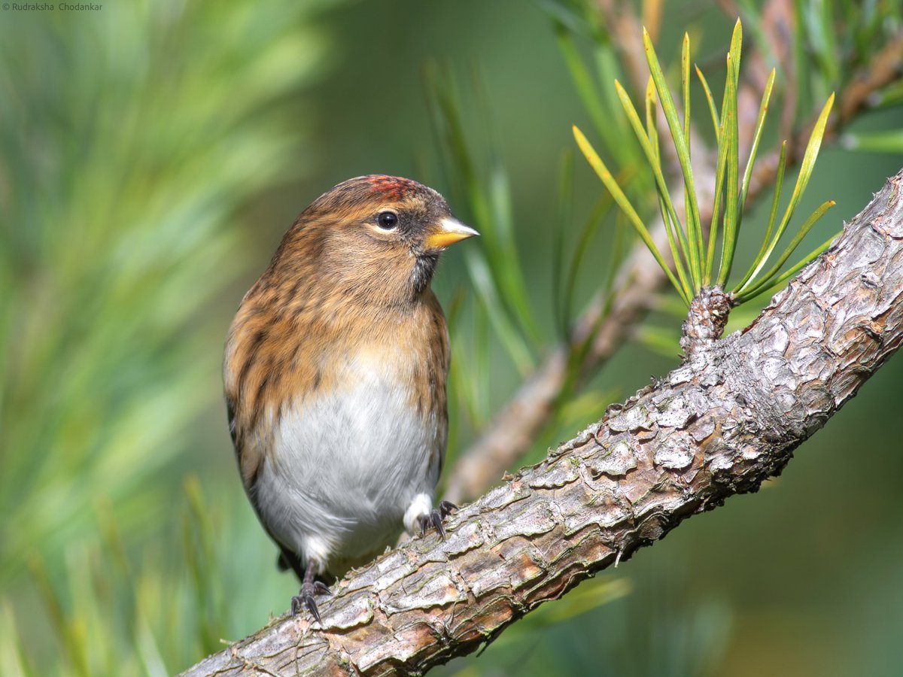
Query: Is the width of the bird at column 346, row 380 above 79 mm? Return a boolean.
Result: False
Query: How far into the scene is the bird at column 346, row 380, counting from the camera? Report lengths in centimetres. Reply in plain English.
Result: Looking through the camera, the bird at column 346, row 380 is about 32 cm away.
